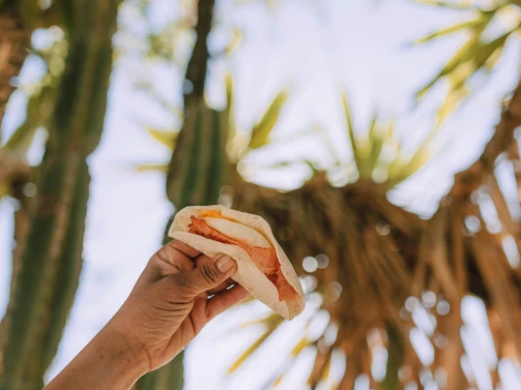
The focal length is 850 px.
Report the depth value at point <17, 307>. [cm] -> 94.0
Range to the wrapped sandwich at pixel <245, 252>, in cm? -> 72.7
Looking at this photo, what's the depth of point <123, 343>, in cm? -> 67.8
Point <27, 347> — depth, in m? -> 0.919
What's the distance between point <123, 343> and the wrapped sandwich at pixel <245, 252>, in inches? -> 5.1
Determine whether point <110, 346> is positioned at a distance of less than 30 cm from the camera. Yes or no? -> no
